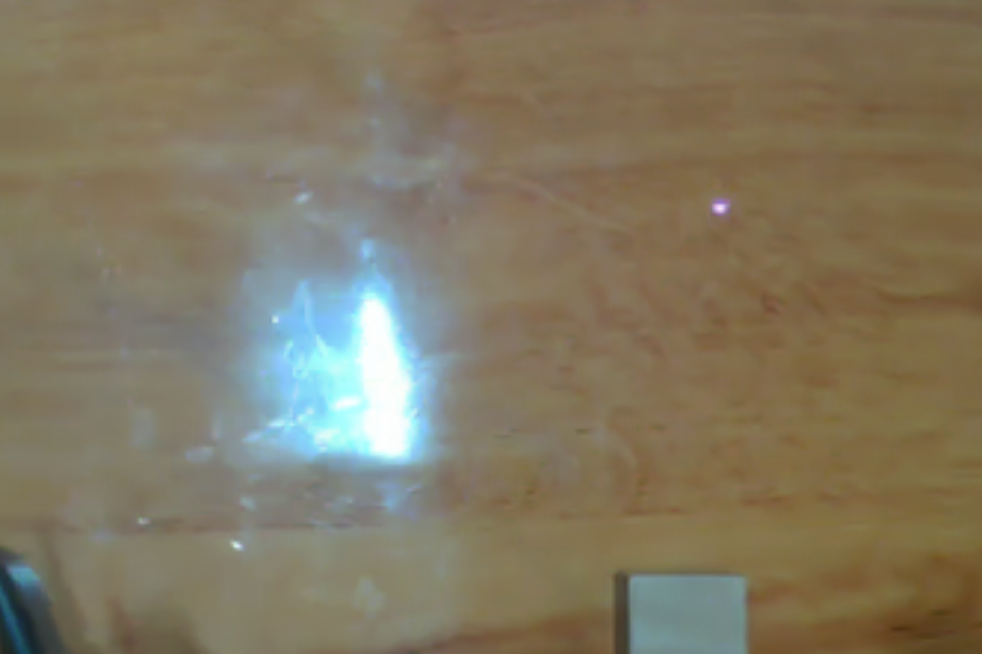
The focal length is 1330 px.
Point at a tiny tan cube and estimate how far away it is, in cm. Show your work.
Position in the image: (681, 608)
Edges: (619, 633), (746, 633)
Size in pixels = 746 - 619 = 127 px
Actual size: about 3.3 cm
Depth = focal length * actual size / size in pixels = 1330 * 3.3 / 127 = 34.6 cm
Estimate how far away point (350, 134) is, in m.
0.381
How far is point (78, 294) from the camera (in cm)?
37.9
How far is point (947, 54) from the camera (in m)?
0.381
